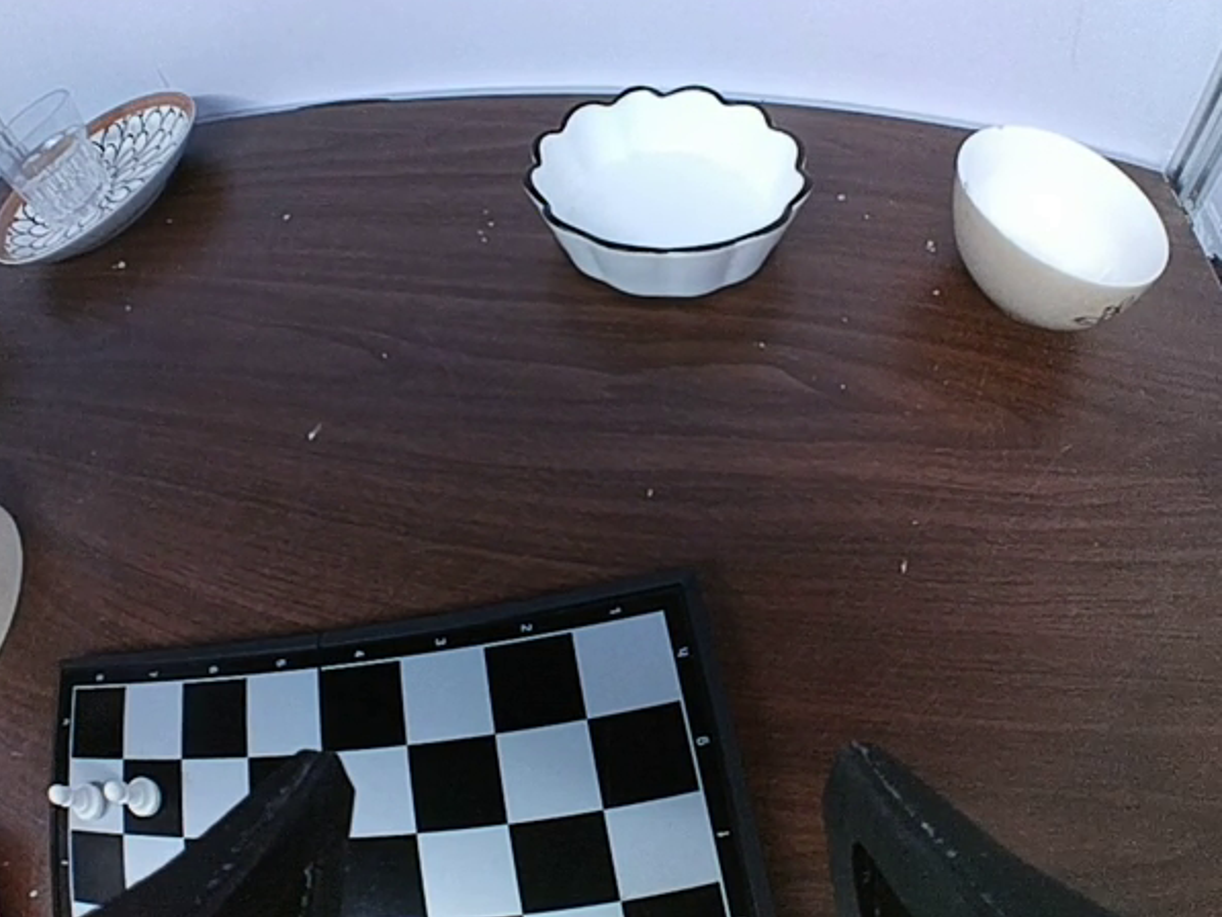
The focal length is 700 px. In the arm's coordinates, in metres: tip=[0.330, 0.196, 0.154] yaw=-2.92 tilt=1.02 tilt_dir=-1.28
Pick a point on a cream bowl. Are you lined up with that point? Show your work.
Cream bowl: pixel (1061, 238)
Spot straight below the gripper: (637, 818)
Gap right in the picture ≈ 0.250 m
Gap up in the picture ≈ 0.246 m
Picture right, in the arm's axes = (cos(yaw), sin(yaw)) = (cos(-2.92), sin(-2.92)) = (-0.976, -0.220)
Picture up, in the arm's axes = (-sin(yaw), cos(yaw)) = (0.220, -0.976)
Move = gap right × picture right + gap up × picture up = 0.250 × (-0.976, -0.220) + 0.246 × (0.220, -0.976) = (-0.190, -0.295) m
New position = tip + move = (0.330, 0.196) + (-0.190, -0.295) = (0.140, -0.099) m
Length of the move = √((-0.190)² + (-0.295)²) = 0.351 m
Lined up (within 0.02 m)? 0.351 ≥ 0.02, so no
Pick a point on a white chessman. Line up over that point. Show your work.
White chessman: pixel (142, 797)
Spot straight below the gripper: (637, 818)
Gap right in the picture ≈ -0.186 m
Gap up in the picture ≈ -0.008 m (as if seen from straight overhead; perspective puts the point's pixel above the landing spot)
Picture right, in the arm's axes = (cos(yaw), sin(yaw)) = (cos(-2.92), sin(-2.92)) = (-0.976, -0.220)
Picture up, in the arm's axes = (-sin(yaw), cos(yaw)) = (0.220, -0.976)
Move = gap right × picture right + gap up × picture up = -0.186 × (-0.976, -0.220) + (-0.008) × (0.220, -0.976) = (0.180, 0.049) m
New position = tip + move = (0.330, 0.196) + (0.180, 0.049) = (0.510, 0.245) m
Length of the move = √(0.180² + 0.049²) = 0.187 m
Lined up before the move (within 0.02 m)? 0.187 ≥ 0.02, so no
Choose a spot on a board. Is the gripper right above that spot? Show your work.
Board: pixel (537, 750)
Spot straight below the gripper: (637, 818)
Gap right in the picture ≈ -0.032 m
Gap up in the picture ≈ 0.025 m
Picture right, in the arm's axes = (cos(yaw), sin(yaw)) = (cos(-2.92), sin(-2.92)) = (-0.976, -0.220)
Picture up, in the arm's axes = (-sin(yaw), cos(yaw)) = (0.220, -0.976)
Move = gap right × picture right + gap up × picture up = -0.032 × (-0.976, -0.220) + 0.025 × (0.220, -0.976) = (0.037, -0.017) m
New position = tip + move = (0.330, 0.196) + (0.037, -0.017) = (0.367, 0.179) m
Length of the move = √(0.037² + (-0.017)²) = 0.041 m
Lined up (within 0.02 m)? 0.041 ≥ 0.02, so no
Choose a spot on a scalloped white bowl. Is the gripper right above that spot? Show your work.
Scalloped white bowl: pixel (670, 193)
Spot straight below the gripper: (637, 818)
Gap right in the picture ≈ 0.036 m
Gap up in the picture ≈ 0.301 m
Picture right, in the arm's axes = (cos(yaw), sin(yaw)) = (cos(-2.92), sin(-2.92)) = (-0.976, -0.220)
Picture up, in the arm's axes = (-sin(yaw), cos(yaw)) = (0.220, -0.976)
Move = gap right × picture right + gap up × picture up = 0.036 × (-0.976, -0.220) + 0.301 × (0.220, -0.976) = (0.031, -0.302) m
New position = tip + move = (0.330, 0.196) + (0.031, -0.302) = (0.361, -0.106) m
Length of the move = √(0.031² + (-0.302)²) = 0.304 m
Lined up (within 0.02 m)? 0.304 ≥ 0.02, so no
